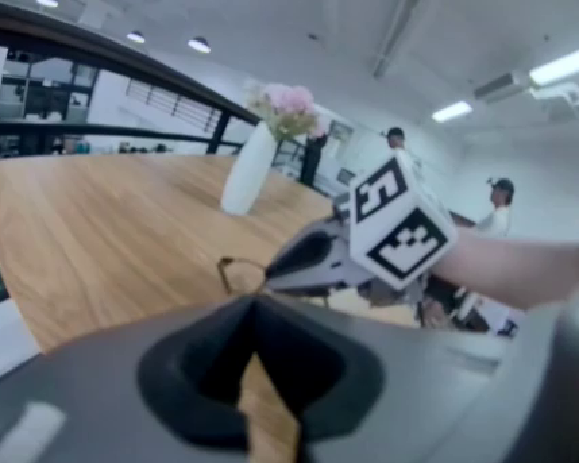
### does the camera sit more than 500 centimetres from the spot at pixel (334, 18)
no

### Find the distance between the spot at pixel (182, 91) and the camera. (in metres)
about 0.512 metres

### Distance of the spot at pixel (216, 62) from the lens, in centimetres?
about 377.1 centimetres

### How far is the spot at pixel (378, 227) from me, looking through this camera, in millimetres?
about 145 millimetres

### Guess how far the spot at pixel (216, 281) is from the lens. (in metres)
about 0.248 metres

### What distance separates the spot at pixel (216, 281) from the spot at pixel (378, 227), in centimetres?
about 19.7 centimetres

